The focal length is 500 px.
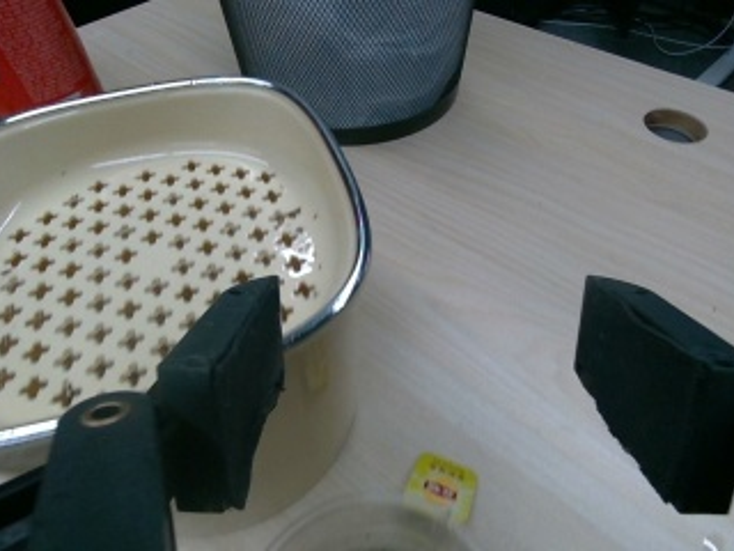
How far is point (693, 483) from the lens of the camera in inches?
2.75

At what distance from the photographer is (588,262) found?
0.308 m

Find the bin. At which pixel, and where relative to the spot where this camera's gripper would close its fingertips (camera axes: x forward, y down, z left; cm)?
[349, 58], offset (22.9, -15.5, 2.5)

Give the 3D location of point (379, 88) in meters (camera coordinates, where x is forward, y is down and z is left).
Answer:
(0.361, -0.136, -0.010)

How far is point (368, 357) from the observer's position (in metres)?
0.271

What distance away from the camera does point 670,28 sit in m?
1.878

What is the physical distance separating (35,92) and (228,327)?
300 mm

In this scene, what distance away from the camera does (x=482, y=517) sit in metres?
0.217

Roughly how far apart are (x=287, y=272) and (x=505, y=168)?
24.8cm

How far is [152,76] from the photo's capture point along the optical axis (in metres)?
0.467

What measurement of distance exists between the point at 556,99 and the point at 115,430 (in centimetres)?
45.0

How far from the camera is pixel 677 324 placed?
0.075 m

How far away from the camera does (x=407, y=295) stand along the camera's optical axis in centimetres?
29.7

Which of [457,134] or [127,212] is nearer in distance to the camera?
[127,212]

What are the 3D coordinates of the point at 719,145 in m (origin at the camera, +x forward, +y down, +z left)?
(0.382, -0.103, -0.280)

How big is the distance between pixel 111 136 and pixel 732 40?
7.483 feet

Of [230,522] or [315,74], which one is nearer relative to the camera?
[230,522]

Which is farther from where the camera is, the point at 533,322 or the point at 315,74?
the point at 315,74

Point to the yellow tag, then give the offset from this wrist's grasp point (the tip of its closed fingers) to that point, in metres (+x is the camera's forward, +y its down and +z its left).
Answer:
[436, 480], offset (0.114, 0.087, -0.019)
